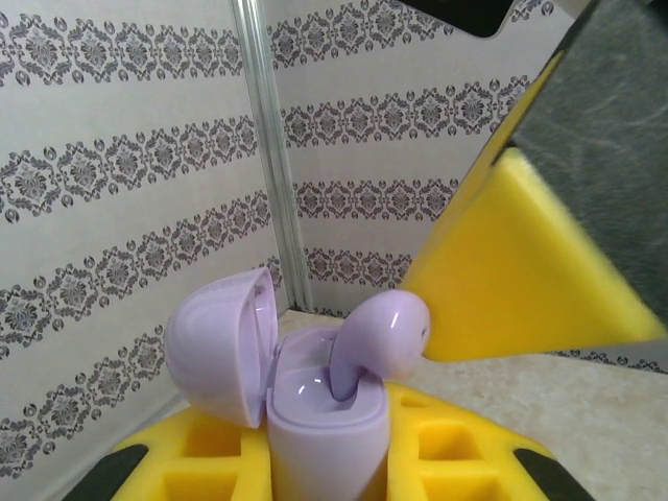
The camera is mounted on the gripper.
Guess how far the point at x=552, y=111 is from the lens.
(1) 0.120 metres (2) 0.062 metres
2
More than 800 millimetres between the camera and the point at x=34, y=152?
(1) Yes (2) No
2
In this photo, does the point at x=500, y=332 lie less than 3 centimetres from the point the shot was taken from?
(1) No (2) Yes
1
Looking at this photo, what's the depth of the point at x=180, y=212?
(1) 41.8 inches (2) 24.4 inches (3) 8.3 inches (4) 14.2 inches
2
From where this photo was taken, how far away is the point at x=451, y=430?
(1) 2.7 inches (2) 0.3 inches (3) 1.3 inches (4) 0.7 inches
1
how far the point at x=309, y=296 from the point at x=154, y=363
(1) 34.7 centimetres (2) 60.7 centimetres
1
